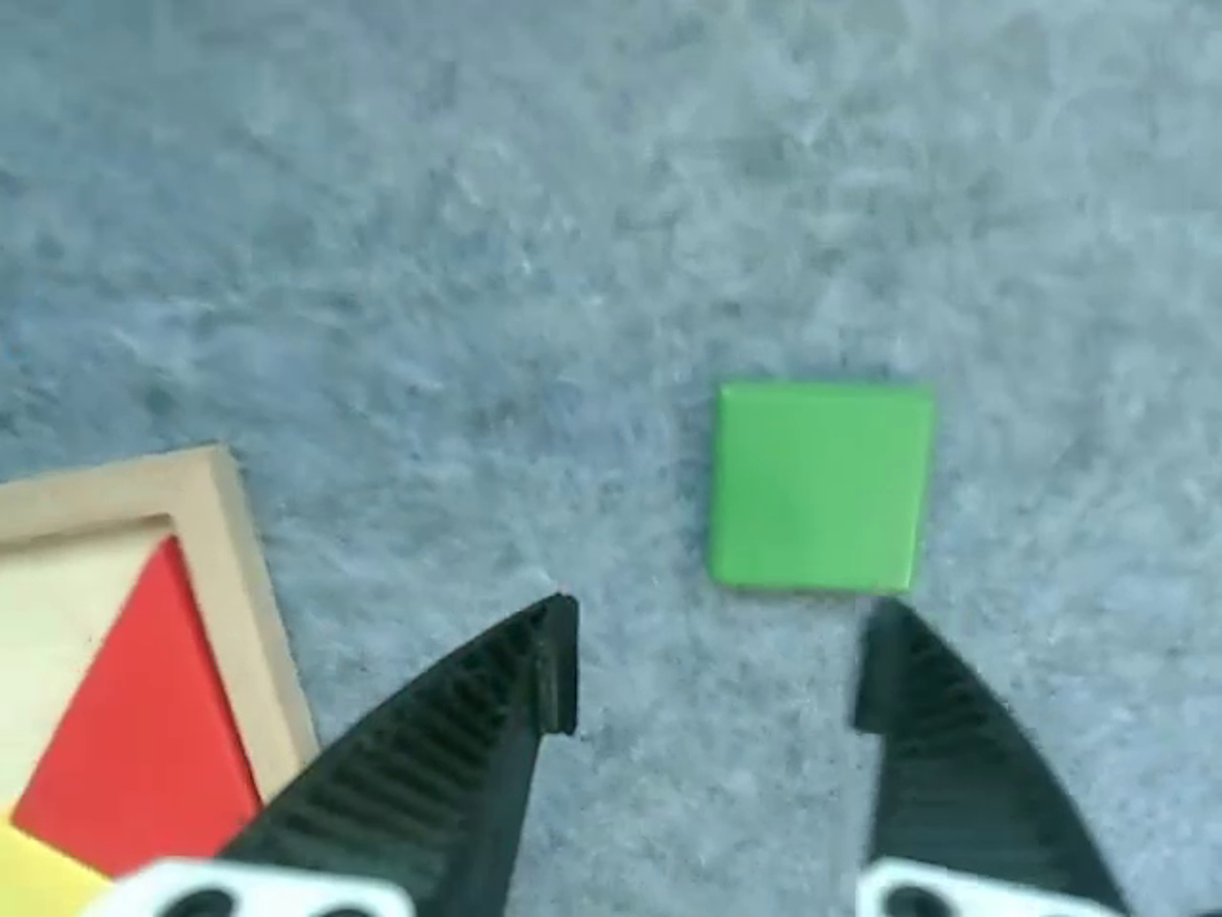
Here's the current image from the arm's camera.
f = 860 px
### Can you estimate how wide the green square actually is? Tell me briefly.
Something like 0.035 meters.

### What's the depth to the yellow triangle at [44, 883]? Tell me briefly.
The depth is 0.174 meters.

